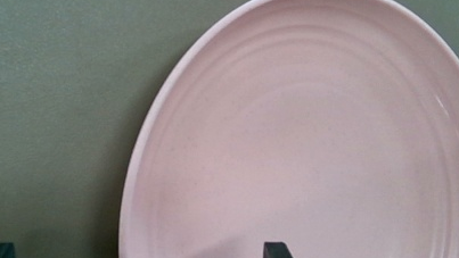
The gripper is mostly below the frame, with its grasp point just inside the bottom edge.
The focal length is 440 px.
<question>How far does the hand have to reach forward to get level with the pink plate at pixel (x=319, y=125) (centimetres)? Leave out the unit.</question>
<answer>5</answer>
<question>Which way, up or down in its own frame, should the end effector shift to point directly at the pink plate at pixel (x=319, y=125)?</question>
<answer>up</answer>
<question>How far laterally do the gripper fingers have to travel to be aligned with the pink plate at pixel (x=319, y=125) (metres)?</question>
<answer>right: 0.08</answer>
